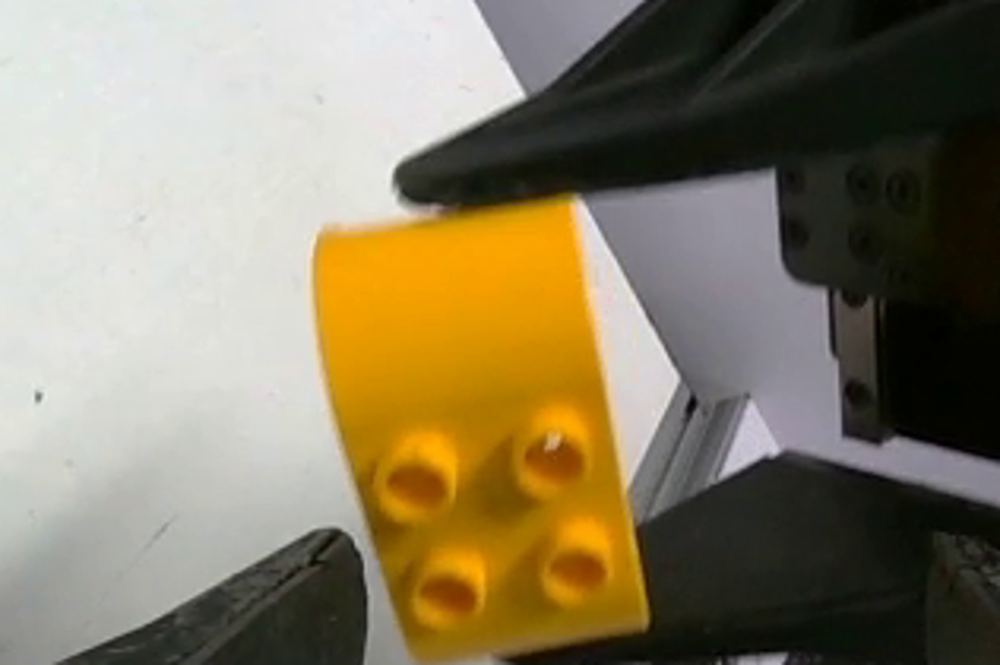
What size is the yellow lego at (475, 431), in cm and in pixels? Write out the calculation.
Actual size ~ 5.5 cm
Edges: (436, 219), (517, 651)
Size in the image = sqrt((517 - 436)**2 + (651 - 219)**2) = 440 px
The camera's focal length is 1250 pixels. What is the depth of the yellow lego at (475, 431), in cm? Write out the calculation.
Depth = focal length * actual size / size in the image = 1250 * 5.5 / 440 = 15.6 cm
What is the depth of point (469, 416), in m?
0.145
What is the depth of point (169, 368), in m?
0.380
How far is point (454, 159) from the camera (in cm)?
15.3
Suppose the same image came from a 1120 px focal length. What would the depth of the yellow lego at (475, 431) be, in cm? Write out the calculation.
Depth = focal length * actual size / size in the image = 1120 * 5.5 / 440 = 14.0 cm
